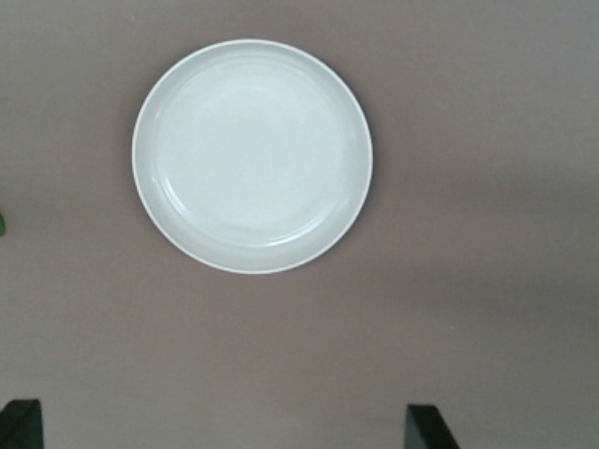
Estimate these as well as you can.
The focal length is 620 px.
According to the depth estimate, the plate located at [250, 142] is 525 mm from the camera.
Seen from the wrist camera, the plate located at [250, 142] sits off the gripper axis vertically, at 61 mm up.
